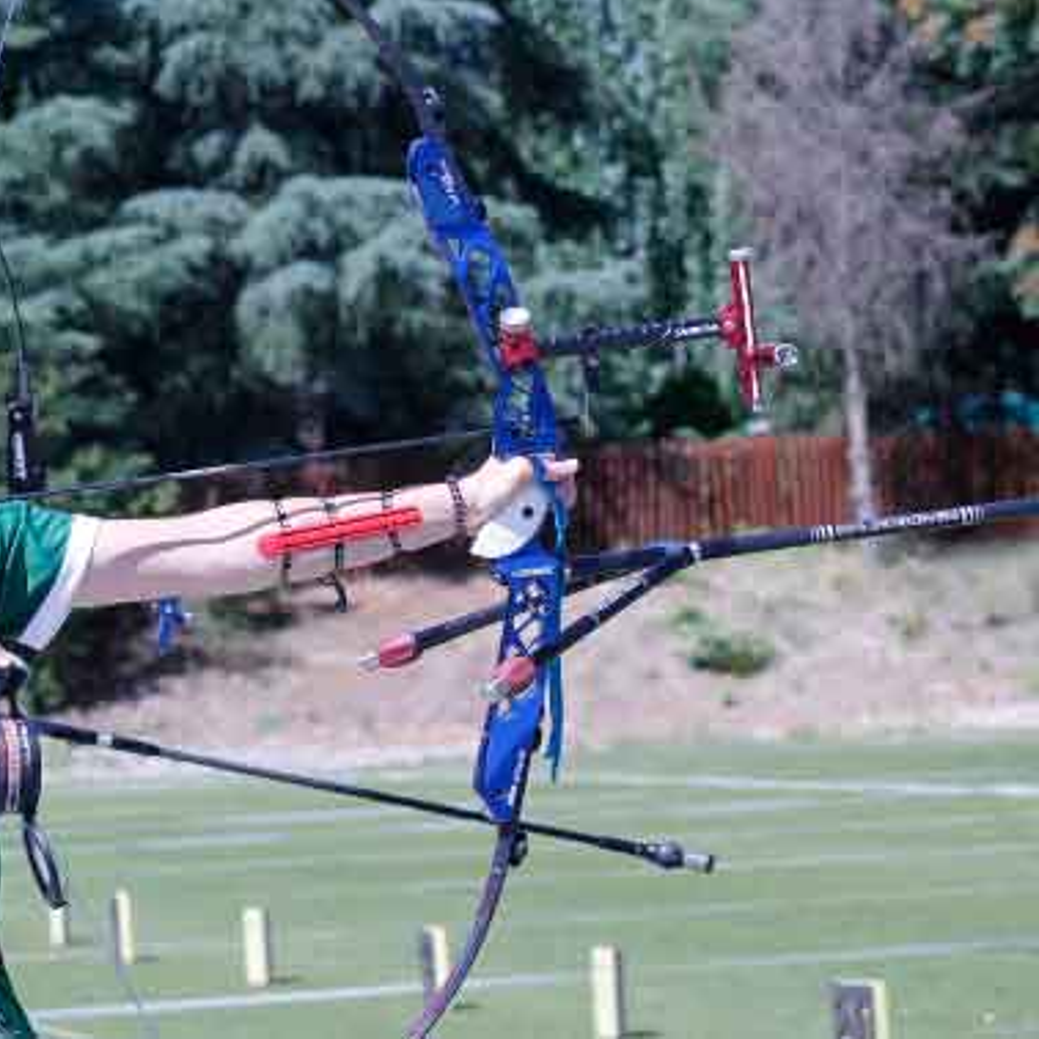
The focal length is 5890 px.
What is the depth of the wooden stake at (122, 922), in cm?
2572.7
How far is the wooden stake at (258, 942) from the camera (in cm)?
2373.4
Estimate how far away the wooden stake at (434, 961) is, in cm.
1864.1
